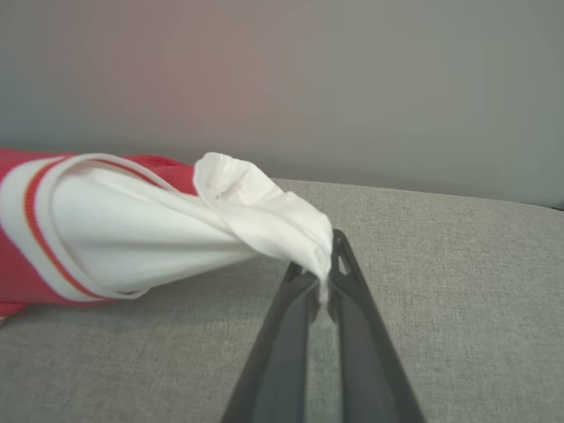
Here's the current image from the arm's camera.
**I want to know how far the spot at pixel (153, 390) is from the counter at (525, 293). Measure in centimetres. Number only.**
22.9

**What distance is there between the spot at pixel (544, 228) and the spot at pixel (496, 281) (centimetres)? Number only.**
8.6

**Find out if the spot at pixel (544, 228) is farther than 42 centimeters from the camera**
No.

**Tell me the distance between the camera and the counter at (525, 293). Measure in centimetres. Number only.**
17.3

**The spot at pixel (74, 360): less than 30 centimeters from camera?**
Yes.

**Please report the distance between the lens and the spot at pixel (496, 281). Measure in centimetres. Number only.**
17.8

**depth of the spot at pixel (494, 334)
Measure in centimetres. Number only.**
15.7

